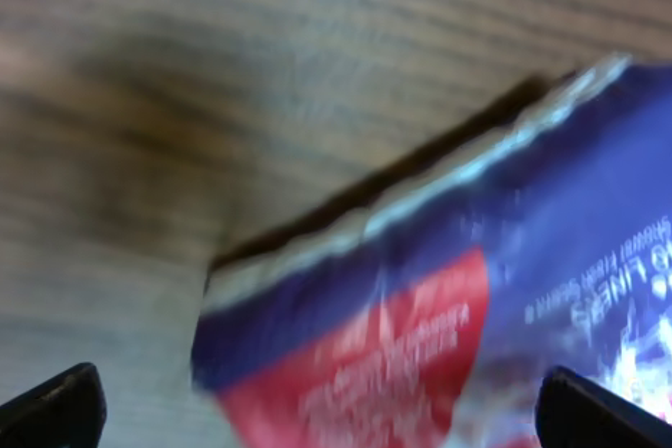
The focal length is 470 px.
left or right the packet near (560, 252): right
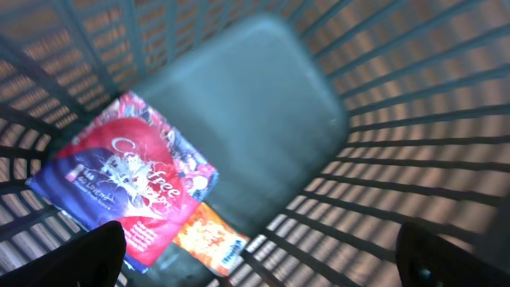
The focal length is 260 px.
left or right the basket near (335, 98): right
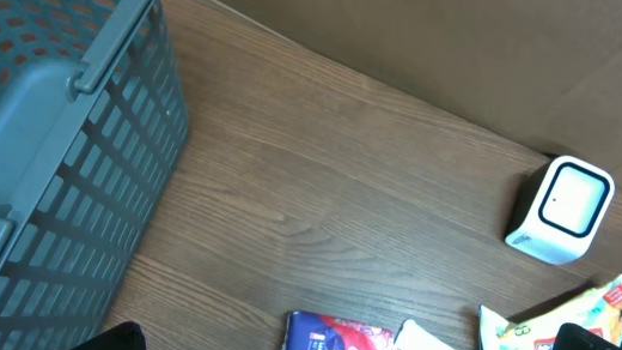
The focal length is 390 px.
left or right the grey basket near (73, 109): left
